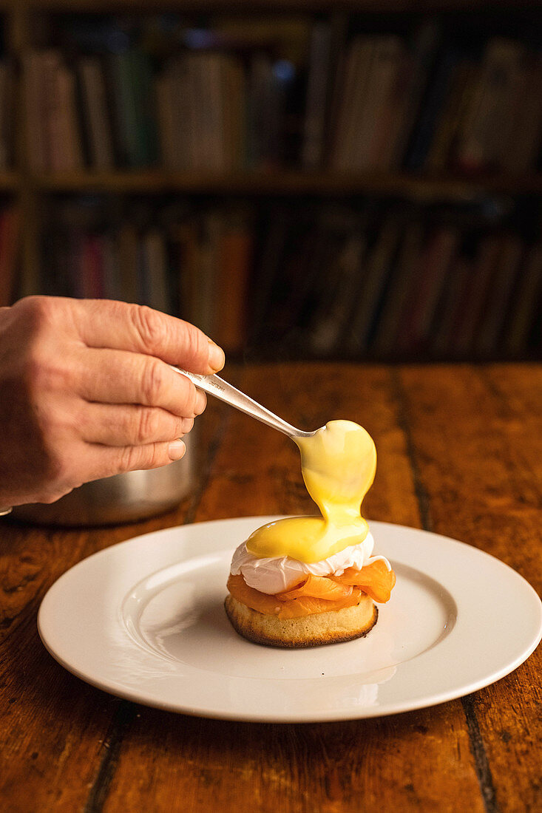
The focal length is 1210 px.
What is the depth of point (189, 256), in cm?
178.7
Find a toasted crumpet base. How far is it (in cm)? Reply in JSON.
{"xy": [302, 625], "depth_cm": 66.9}
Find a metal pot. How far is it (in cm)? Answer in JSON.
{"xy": [120, 497], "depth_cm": 81.5}
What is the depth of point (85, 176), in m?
1.738
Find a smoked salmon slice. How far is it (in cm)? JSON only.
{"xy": [319, 592], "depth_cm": 67.6}
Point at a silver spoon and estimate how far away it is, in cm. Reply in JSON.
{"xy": [241, 401], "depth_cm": 66.9}
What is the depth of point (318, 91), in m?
1.692
